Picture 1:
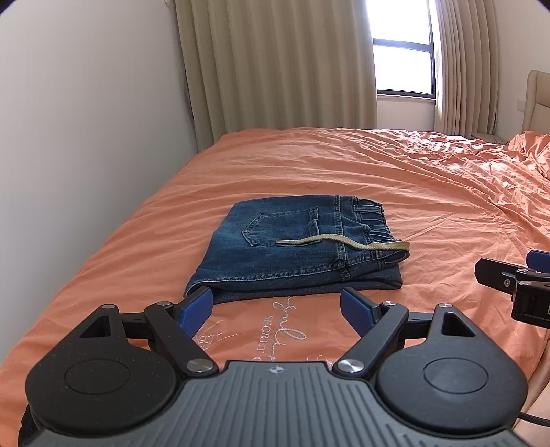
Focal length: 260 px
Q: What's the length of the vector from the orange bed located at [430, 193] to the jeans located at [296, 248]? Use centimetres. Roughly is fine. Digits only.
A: 46
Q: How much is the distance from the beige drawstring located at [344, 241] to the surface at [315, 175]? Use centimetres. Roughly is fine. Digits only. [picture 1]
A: 38
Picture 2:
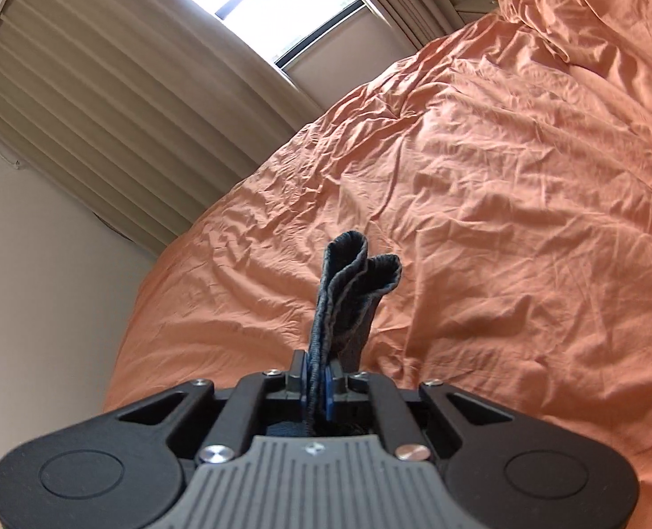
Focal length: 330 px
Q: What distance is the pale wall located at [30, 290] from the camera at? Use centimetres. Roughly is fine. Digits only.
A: 120
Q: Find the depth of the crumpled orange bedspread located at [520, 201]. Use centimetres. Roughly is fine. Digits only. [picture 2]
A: 33
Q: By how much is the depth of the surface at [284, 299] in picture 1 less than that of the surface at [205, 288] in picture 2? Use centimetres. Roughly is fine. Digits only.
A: 45
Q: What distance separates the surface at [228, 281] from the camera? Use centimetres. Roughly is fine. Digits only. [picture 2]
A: 73
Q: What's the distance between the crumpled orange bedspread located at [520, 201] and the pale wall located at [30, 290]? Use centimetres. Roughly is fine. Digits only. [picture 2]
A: 195
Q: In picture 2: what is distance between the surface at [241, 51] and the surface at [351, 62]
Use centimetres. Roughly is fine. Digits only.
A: 54
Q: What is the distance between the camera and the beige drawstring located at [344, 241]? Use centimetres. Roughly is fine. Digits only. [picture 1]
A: 38
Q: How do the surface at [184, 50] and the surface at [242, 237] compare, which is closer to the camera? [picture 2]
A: surface at [242, 237]
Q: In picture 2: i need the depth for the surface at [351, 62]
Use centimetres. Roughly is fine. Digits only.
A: 143
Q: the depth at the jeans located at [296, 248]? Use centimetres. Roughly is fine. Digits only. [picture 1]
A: 39
